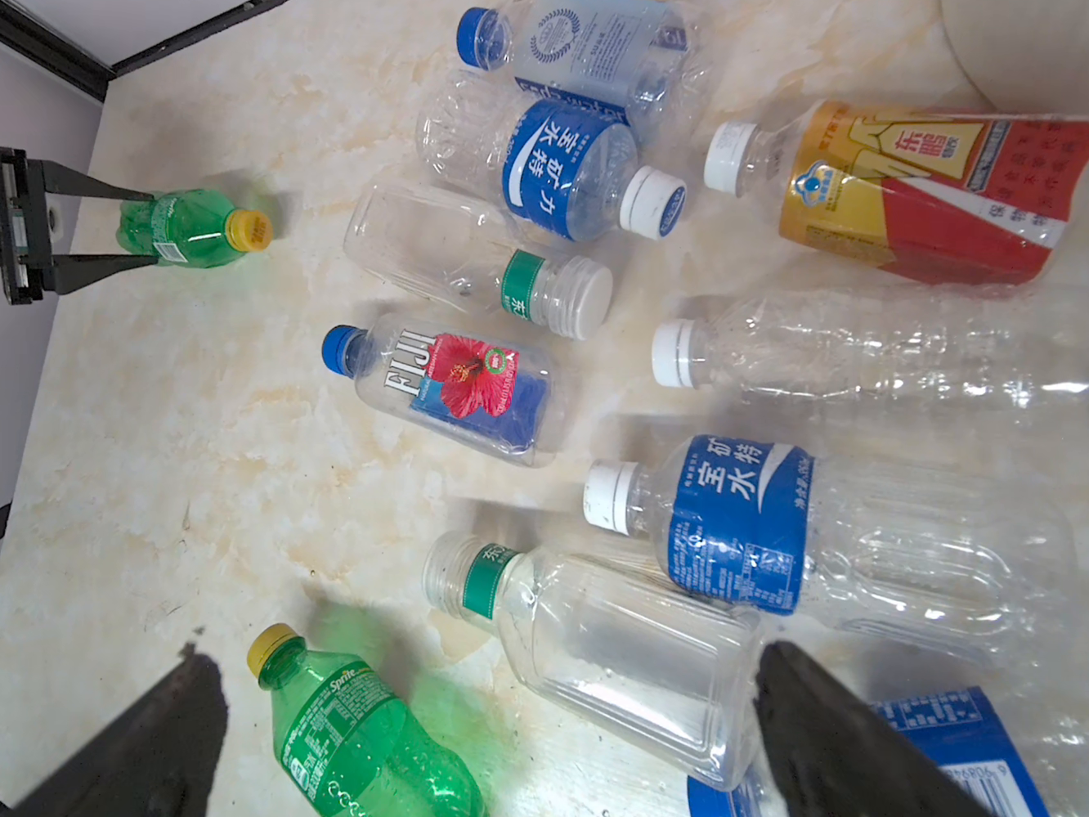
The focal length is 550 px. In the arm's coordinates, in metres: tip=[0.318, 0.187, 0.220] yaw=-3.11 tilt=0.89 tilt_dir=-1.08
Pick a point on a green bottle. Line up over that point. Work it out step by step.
Green bottle: at (383, 783)
Where the gripper would land: (664, 597)
Gap right in the image ≈ -0.142 m
Gap up in the image ≈ -0.085 m
Image right, in the arm's axes = (cos(yaw), sin(yaw)) = (cos(-3.11), sin(-3.11)) = (-1.000, -0.032)
Image up, in the arm's axes = (-sin(yaw), cos(yaw)) = (0.032, -1.000)
Move = gap right * image right + gap up * image up = -0.142 * (-1.000, -0.032) + (-0.085) * (0.032, -1.000) = (0.139, 0.090) m
Target = tip + move = (0.318, 0.187) + (0.139, 0.090) = (0.457, 0.277) m
Length of the move = sqrt(0.139^2 + 0.090^2) = 0.166 m
Lined up before moving (within 0.02 m)? 0.166 >= 0.02, so no
